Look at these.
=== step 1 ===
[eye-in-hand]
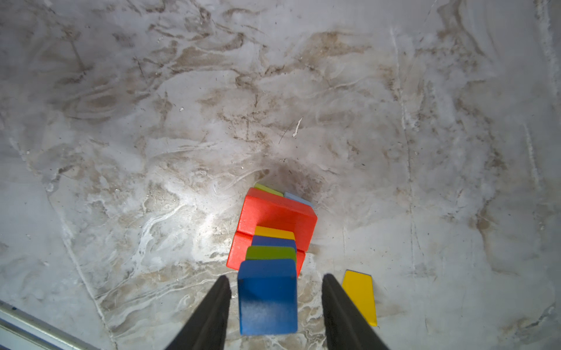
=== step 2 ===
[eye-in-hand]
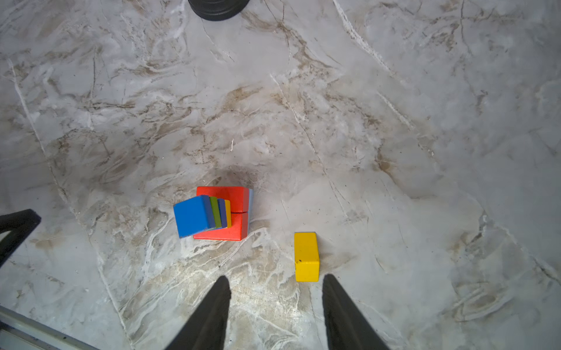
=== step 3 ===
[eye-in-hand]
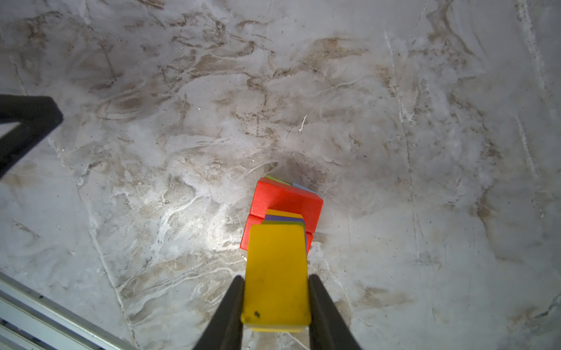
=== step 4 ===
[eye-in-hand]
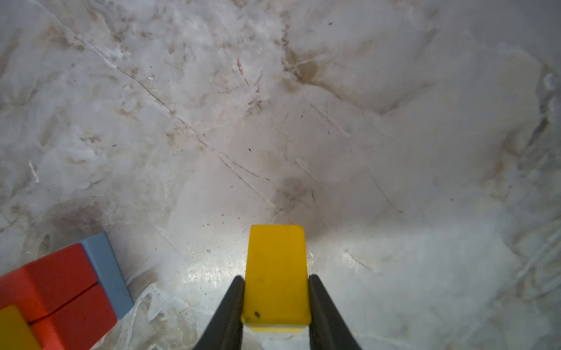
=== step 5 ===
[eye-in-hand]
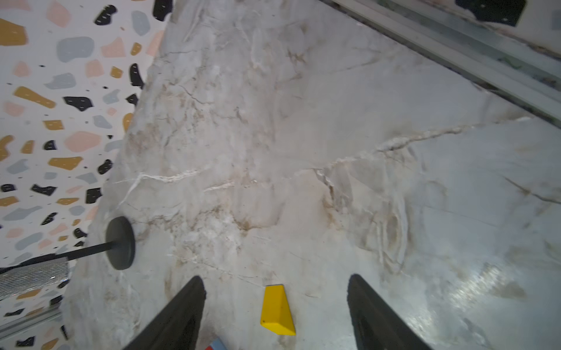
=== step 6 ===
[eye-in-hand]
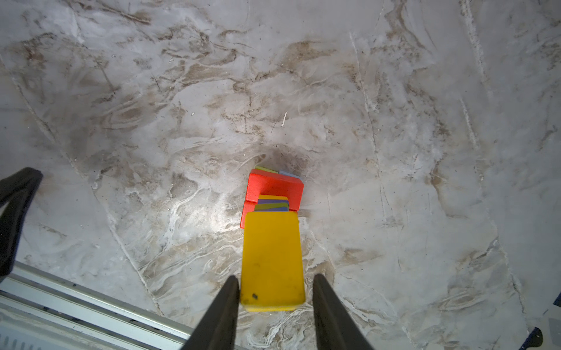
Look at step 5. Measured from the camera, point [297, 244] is 9.7 inches away.
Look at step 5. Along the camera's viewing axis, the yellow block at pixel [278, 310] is 9.3 inches out.
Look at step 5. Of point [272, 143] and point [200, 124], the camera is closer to point [272, 143].
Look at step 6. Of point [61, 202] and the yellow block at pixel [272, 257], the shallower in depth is the yellow block at pixel [272, 257].
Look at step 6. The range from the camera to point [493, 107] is 9.8 inches.
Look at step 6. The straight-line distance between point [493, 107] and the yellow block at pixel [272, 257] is 13.4 inches.
